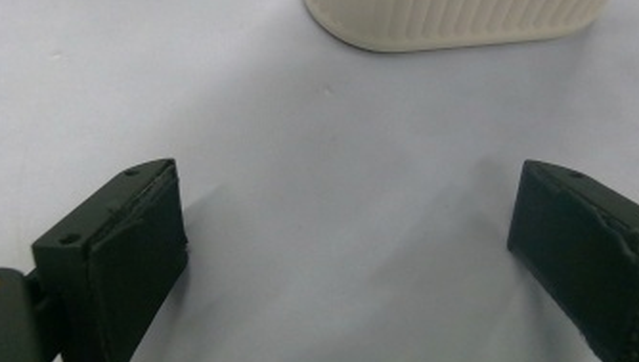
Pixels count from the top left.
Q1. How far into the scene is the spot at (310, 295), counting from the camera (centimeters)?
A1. The depth is 9.7 centimeters.

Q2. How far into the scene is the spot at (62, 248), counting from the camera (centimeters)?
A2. The depth is 6.0 centimeters.

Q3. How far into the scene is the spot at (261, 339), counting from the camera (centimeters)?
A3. The depth is 9.3 centimeters.

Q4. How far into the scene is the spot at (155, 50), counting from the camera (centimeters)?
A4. The depth is 12.8 centimeters.

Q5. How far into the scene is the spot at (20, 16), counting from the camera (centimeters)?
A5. The depth is 13.3 centimeters.

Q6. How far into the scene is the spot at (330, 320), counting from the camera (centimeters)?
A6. The depth is 9.5 centimeters.

